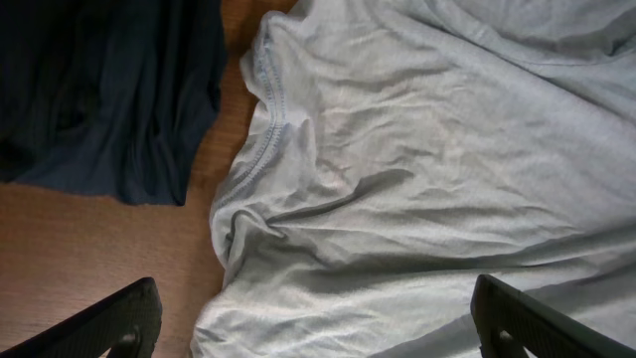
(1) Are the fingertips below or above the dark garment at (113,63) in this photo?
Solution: below
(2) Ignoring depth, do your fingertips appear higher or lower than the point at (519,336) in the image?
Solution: higher
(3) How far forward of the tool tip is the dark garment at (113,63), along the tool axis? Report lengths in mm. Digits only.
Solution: 112
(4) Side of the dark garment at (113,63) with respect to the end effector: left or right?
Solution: left
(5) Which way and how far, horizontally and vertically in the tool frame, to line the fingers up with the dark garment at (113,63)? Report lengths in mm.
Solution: left: 110; up: 53
